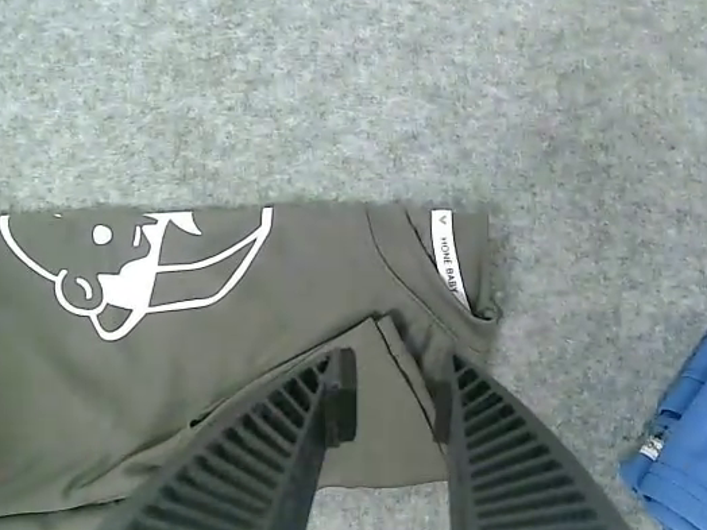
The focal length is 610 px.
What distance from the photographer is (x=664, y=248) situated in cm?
30.8

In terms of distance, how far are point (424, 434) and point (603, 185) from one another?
0.160m

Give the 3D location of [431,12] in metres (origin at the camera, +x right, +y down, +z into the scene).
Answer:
(0.042, -0.136, 0.328)

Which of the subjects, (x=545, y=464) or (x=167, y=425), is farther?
(x=167, y=425)

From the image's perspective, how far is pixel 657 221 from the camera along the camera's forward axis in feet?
1.017

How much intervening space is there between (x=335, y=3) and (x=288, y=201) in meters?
0.111

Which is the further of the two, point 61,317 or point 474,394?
point 61,317

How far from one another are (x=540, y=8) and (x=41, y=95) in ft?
0.880

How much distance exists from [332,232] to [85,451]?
6.29 inches

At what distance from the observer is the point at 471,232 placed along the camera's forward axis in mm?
312

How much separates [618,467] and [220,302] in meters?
0.216

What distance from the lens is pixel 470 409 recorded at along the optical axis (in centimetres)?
11.1

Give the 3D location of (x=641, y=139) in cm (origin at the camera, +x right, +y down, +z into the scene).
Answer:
(15.3, -6.7, 31.6)

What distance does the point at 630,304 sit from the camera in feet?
1.000

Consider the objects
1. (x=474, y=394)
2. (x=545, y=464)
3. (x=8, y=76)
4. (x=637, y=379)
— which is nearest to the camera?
(x=545, y=464)

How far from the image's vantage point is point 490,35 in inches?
12.80

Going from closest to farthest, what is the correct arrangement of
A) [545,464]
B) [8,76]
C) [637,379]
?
[545,464] → [637,379] → [8,76]

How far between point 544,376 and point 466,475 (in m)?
0.225

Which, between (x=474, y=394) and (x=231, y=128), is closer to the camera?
(x=474, y=394)

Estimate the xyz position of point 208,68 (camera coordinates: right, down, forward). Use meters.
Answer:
(-0.076, -0.104, 0.329)

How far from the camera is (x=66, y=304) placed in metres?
0.311

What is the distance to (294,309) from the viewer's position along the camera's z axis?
1.023ft

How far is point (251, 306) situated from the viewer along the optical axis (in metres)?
0.312
